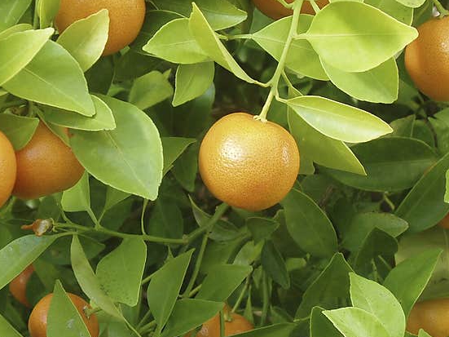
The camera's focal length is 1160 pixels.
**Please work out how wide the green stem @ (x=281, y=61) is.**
About 3 mm.

